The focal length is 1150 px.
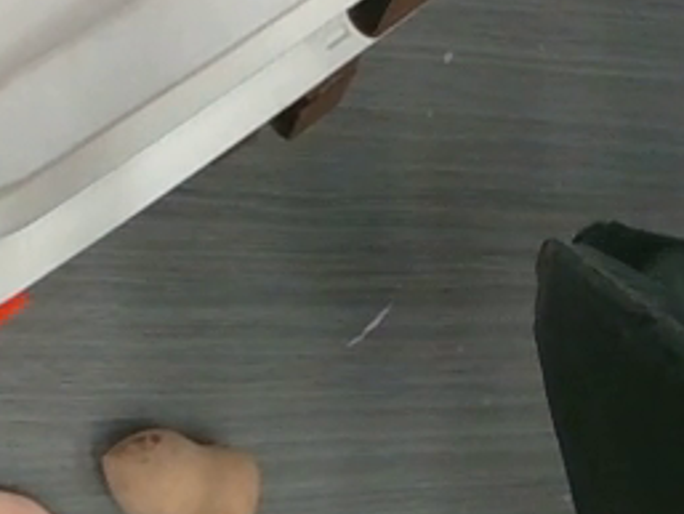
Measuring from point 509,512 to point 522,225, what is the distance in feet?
0.393

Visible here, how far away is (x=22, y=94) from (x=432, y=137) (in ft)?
1.094

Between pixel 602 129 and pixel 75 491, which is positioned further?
pixel 602 129

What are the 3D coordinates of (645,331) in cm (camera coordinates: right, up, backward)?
(2.9, -0.7, -11.5)

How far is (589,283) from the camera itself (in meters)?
0.131

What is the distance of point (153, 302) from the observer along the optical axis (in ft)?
1.449

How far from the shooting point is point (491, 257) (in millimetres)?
506

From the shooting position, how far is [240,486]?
0.416 m

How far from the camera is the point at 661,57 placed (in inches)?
21.81

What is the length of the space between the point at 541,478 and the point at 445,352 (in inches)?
2.66

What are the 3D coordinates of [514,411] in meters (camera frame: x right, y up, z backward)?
(0.071, -0.063, -0.505)

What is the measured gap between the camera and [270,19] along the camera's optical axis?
0.201 meters

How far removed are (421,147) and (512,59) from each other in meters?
0.063

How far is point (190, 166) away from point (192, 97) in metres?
0.089

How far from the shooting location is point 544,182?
52.1 cm

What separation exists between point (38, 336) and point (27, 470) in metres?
0.047

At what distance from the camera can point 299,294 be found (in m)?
0.468

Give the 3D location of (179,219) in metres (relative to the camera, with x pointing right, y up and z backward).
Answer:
(-0.064, 0.015, -0.449)

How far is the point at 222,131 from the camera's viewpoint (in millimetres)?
293
